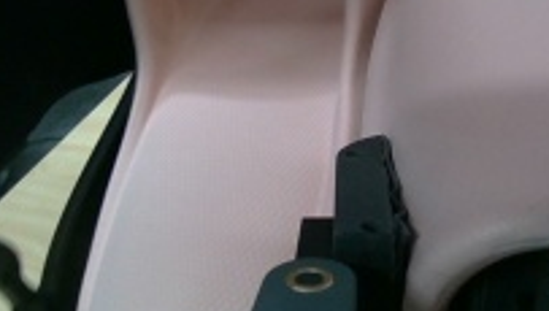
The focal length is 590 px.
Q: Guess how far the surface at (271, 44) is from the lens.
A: 7.9 in
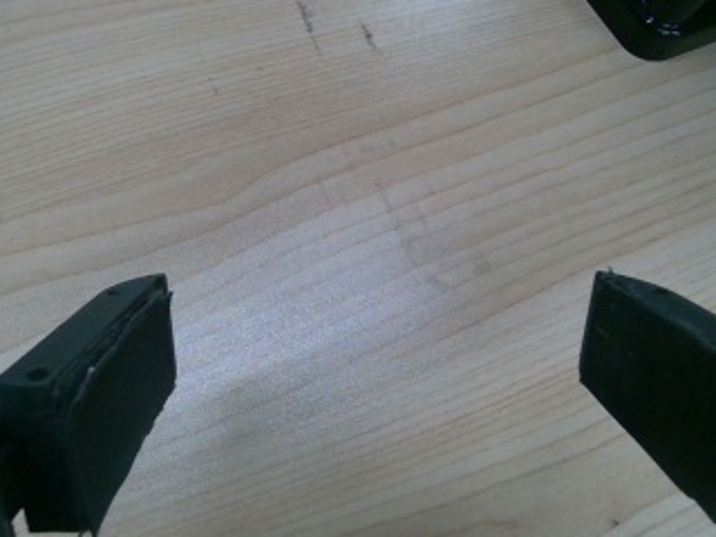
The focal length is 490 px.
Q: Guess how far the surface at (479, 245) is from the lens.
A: 6.5 in
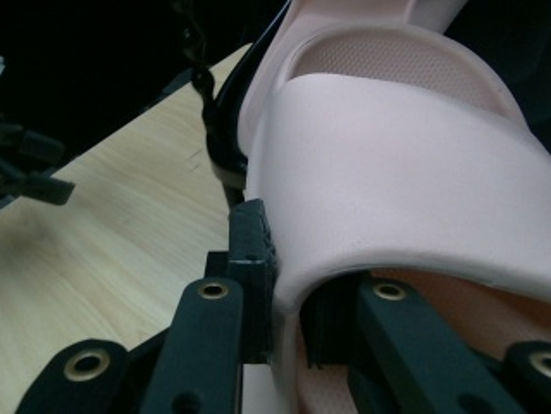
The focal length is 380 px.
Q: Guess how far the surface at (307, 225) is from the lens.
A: 3.5 in
